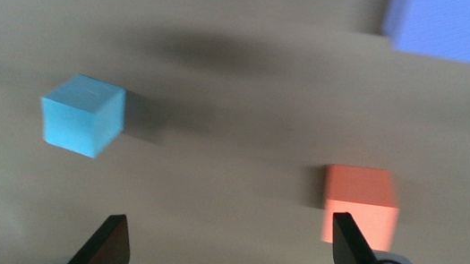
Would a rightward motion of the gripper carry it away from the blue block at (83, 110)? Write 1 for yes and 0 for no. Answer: 1
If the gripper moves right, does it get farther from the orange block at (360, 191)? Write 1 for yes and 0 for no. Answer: 0
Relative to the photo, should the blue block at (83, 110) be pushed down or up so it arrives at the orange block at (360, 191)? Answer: down
